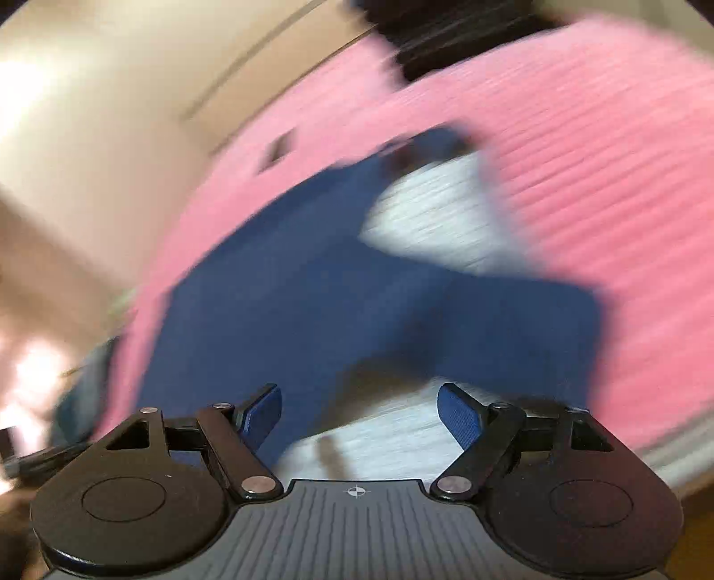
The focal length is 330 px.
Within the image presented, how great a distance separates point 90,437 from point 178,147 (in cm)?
160.4

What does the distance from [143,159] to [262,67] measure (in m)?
0.81

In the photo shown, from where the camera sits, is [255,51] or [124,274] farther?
[255,51]

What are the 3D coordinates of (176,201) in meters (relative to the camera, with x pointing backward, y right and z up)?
(-1.405, -0.913, 0.529)

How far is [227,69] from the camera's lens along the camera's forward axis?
1.39m

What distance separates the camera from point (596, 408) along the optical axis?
0.496 feet

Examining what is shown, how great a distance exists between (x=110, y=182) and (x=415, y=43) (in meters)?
1.39

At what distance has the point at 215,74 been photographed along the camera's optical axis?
4.602 ft

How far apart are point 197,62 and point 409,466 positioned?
2100 mm

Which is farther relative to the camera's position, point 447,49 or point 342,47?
point 342,47

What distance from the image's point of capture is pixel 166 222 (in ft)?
4.31

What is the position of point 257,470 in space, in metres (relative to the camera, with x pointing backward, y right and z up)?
(-0.063, -0.022, -0.035)

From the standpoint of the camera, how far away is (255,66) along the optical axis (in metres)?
1.40

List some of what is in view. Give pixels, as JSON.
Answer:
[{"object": "navy cloth", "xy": [312, 304]}]

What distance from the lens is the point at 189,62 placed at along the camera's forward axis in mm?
1310

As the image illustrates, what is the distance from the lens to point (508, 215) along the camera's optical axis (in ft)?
0.86

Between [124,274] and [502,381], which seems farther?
[124,274]

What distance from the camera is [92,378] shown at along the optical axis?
675 millimetres
